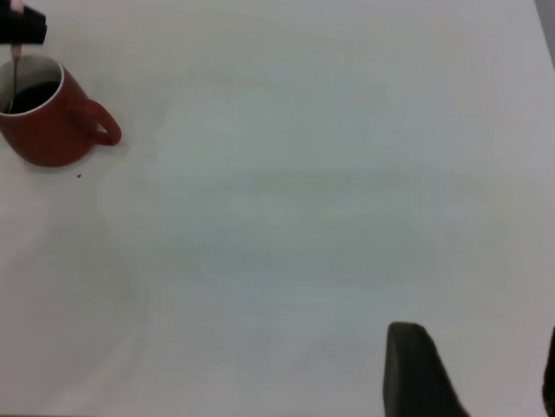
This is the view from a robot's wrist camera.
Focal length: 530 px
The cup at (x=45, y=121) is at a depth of 52.7 cm.
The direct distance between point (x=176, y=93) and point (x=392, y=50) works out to 27.3 cm.
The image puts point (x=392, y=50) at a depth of 67.6 cm.
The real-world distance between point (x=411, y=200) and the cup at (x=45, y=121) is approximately 37.7 cm.
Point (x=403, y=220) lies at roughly 55.1 cm from the camera.
